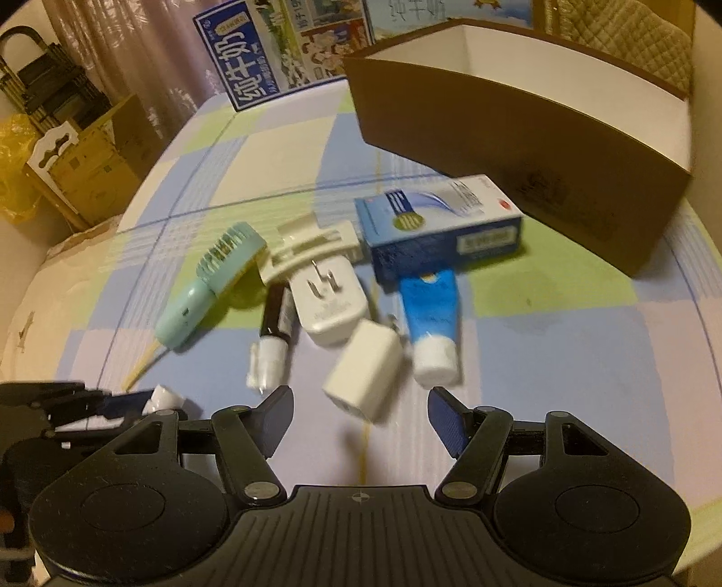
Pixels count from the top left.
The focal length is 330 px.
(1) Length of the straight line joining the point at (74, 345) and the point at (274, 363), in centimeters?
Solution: 31.6cm
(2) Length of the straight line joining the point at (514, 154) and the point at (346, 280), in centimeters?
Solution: 17.4cm
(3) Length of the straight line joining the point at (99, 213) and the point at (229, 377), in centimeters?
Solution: 126.9cm
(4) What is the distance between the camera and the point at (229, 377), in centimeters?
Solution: 25.1cm
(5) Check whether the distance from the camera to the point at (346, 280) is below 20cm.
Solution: nope
